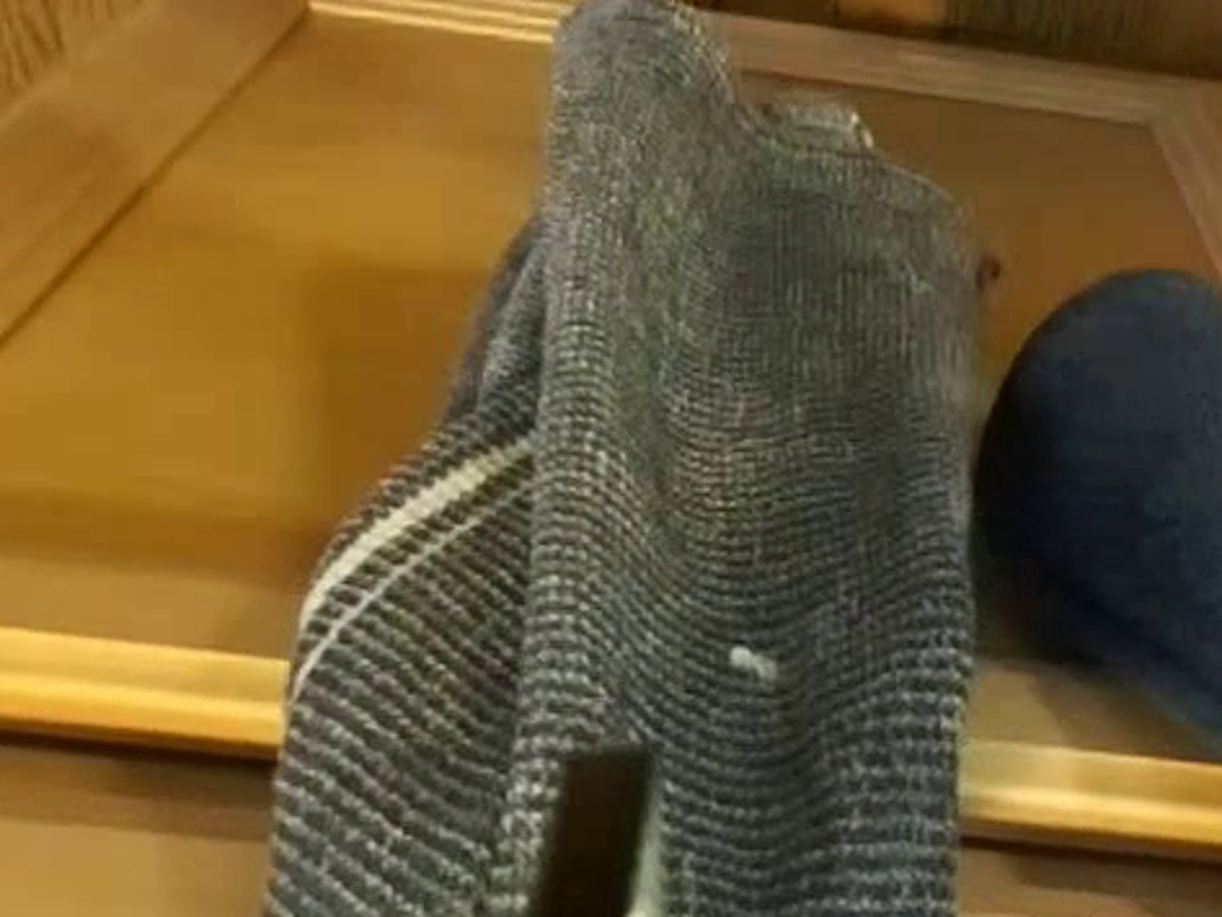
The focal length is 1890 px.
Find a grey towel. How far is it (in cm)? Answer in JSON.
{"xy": [647, 566], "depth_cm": 33.3}
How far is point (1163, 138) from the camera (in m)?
0.805
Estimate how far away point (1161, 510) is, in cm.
40.9
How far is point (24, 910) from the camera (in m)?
0.323
